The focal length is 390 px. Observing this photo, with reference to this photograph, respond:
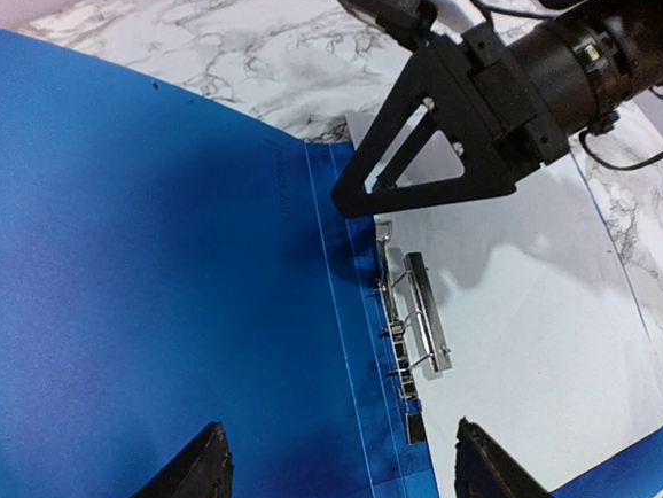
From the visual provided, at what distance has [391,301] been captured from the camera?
0.229 meters

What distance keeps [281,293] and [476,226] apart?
0.142 m

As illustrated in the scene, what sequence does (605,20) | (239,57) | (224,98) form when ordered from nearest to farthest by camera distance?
(605,20) → (224,98) → (239,57)

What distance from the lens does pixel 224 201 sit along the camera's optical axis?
240mm

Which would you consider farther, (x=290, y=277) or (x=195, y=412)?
(x=290, y=277)

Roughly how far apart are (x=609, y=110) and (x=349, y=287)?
173mm

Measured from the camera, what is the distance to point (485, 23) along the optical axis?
13.0 cm

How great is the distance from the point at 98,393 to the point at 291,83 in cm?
26.2

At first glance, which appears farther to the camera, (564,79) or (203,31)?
(203,31)

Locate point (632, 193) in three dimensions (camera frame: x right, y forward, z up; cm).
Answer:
(31.5, 32.3, 5.7)

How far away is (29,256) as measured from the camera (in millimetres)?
201

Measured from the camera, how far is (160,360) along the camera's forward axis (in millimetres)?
194

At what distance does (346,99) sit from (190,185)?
14.3 centimetres

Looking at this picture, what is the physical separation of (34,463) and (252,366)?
14.5cm

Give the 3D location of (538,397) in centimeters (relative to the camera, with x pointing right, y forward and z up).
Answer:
(13.1, 21.3, -9.5)

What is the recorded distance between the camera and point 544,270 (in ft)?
0.835

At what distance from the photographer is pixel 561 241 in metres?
0.269

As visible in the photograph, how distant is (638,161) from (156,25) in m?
0.543

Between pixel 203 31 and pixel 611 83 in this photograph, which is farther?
pixel 203 31

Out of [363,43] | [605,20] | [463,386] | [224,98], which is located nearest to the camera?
[605,20]

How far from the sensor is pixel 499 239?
26.0 centimetres

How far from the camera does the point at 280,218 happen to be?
0.794 feet

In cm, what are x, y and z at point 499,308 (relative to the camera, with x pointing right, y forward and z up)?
(10.9, 23.7, -3.9)
